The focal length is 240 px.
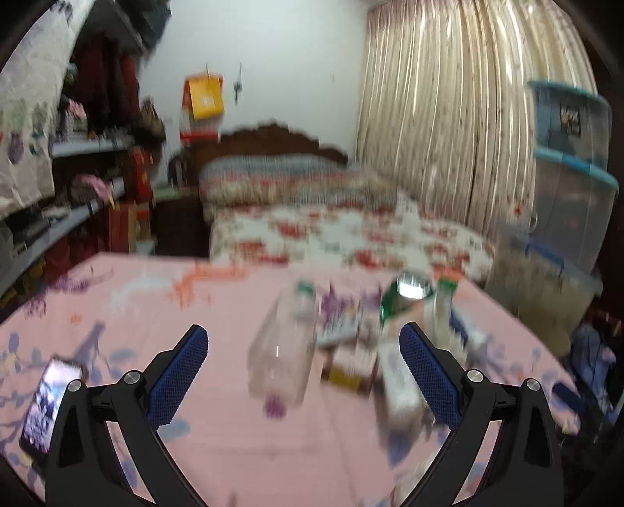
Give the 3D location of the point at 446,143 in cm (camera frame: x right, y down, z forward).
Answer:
(100.4, -85.0, 134.3)

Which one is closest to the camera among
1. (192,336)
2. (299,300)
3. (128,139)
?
(192,336)

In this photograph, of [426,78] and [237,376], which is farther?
[426,78]

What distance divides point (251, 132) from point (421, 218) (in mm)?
1655

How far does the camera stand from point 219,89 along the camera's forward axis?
1678 millimetres

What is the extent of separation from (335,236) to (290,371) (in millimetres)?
858

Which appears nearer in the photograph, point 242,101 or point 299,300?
point 299,300

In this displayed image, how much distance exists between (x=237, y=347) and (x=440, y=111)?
1.936 m

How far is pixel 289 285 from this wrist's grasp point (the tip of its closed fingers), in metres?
0.353

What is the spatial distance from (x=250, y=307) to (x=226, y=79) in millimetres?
2289

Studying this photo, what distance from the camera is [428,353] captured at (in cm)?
8.3

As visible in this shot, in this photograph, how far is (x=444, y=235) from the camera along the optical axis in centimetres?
123.2

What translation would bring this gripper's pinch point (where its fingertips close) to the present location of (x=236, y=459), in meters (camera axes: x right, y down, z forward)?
(-0.065, 0.149, 0.031)

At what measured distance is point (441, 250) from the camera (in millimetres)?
995

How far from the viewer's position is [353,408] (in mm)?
231

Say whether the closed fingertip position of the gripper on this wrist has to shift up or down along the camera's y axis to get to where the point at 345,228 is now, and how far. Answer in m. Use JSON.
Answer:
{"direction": "up", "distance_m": 0.201}

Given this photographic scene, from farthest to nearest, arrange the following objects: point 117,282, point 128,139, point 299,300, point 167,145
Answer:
1. point 167,145
2. point 128,139
3. point 117,282
4. point 299,300

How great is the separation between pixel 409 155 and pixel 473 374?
2033mm

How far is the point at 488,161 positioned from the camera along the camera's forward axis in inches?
41.93

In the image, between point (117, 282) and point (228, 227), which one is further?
point (228, 227)

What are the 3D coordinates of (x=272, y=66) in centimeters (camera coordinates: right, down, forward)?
(-33.0, -191.5, 174.9)

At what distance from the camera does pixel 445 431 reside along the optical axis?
19.3 centimetres

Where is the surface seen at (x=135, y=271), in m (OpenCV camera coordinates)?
(-0.388, 0.020, 0.447)

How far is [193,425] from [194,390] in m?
0.048

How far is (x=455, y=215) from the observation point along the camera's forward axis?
55.51 inches

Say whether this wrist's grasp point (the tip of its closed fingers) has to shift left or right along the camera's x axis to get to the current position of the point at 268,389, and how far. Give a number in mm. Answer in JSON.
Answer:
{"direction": "left", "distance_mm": 44}

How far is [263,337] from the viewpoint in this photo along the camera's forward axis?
0.808 feet
